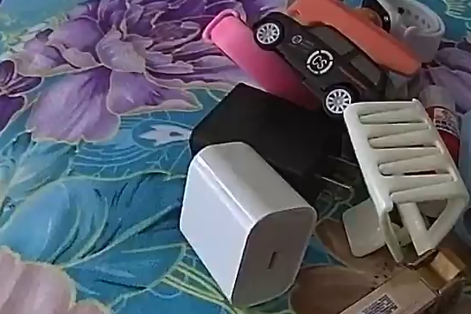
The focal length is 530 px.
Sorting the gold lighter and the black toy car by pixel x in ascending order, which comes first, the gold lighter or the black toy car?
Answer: The black toy car.
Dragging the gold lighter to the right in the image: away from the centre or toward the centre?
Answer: Away from the centre.
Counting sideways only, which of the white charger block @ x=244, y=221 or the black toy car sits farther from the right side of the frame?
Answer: The white charger block.
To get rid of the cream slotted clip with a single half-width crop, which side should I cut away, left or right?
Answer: Right.
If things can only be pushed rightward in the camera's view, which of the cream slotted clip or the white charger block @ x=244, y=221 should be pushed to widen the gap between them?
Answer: The cream slotted clip.
